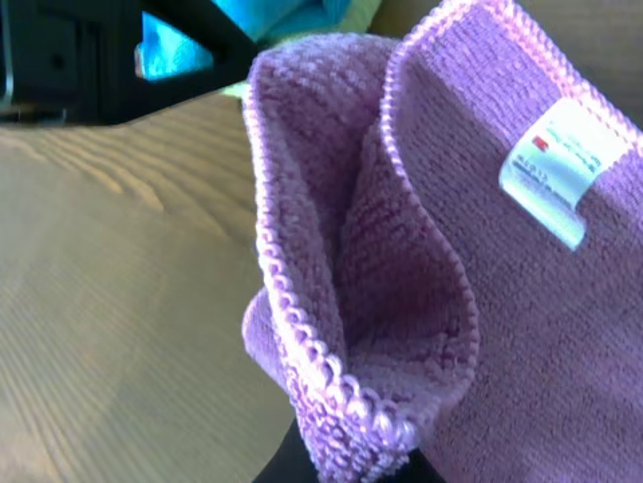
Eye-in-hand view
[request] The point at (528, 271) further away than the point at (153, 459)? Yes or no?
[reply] No
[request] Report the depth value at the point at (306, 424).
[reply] The camera is 0.067 metres from the point at (306, 424).
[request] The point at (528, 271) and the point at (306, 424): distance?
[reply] Estimated: 0.102 metres.
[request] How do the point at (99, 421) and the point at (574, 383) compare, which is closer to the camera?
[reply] Pretty sure it's the point at (574, 383).
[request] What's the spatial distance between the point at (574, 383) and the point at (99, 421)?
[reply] Estimated: 0.271 metres.
